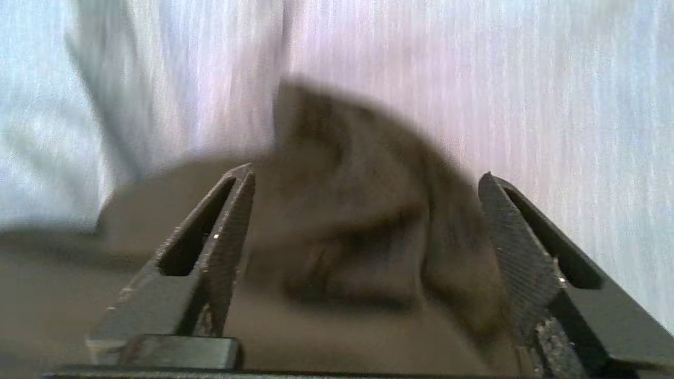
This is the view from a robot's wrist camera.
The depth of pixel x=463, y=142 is 6.5 inches.
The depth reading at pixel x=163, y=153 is 7.2 inches.
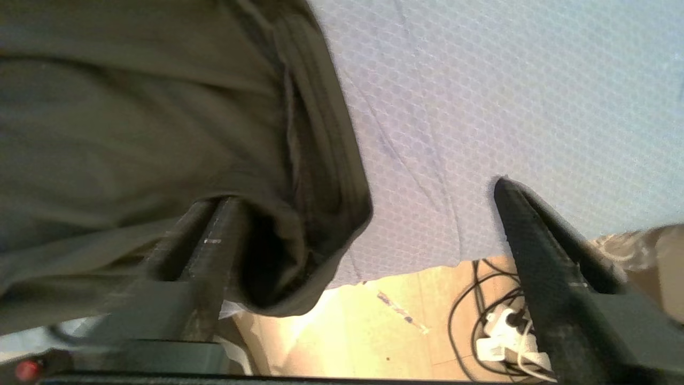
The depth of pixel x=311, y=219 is 9.5 inches.
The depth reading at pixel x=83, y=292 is 8.7 inches.
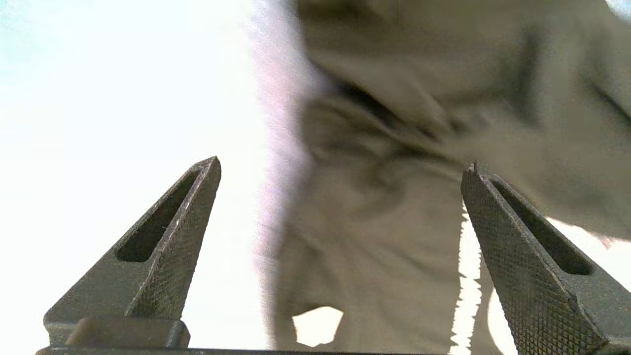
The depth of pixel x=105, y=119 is 6.7 inches.
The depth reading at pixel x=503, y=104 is 7.8 inches.
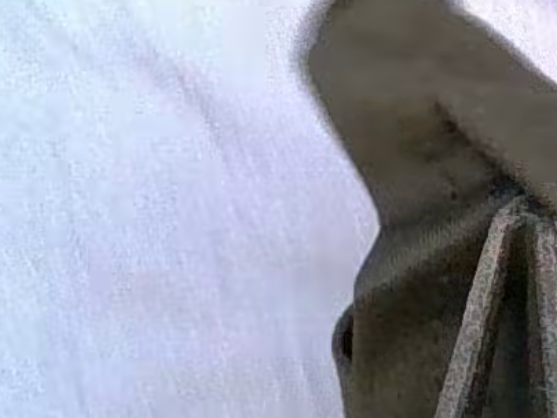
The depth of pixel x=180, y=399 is 9.5 inches.
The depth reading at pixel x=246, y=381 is 9.6 inches.
